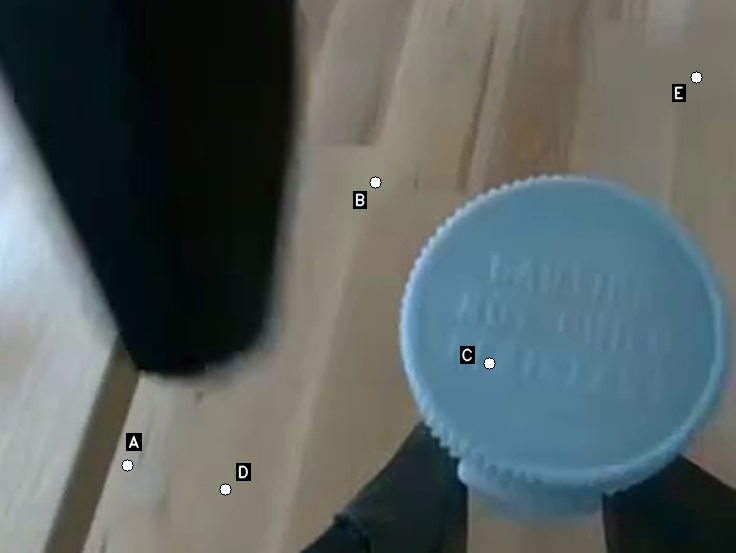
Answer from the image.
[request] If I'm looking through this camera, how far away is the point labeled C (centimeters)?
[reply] Approximately 6.7 cm.
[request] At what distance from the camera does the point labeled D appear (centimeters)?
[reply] Approximately 31.5 cm.
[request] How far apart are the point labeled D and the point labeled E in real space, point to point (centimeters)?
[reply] Approximately 26.5 cm.
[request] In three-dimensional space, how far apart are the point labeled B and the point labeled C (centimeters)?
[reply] Approximately 29.4 cm.
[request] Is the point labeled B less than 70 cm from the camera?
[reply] Yes.
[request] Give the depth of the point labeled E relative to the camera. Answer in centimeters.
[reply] Approximately 32.8 cm.
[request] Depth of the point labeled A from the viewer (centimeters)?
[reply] Approximately 33.4 cm.
